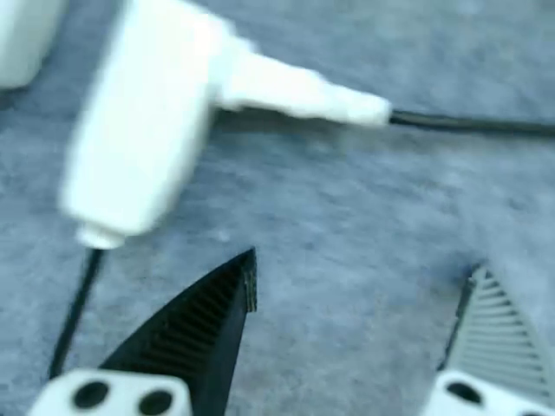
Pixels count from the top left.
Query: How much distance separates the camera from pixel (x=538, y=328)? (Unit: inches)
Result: 4.9 inches.
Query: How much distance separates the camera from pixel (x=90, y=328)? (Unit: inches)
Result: 5.0 inches.
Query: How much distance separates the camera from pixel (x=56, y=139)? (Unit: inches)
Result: 4.3 inches.
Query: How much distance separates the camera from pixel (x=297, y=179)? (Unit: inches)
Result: 4.4 inches.
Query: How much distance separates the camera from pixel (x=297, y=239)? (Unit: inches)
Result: 4.6 inches.
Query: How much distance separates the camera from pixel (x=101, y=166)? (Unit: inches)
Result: 3.2 inches.
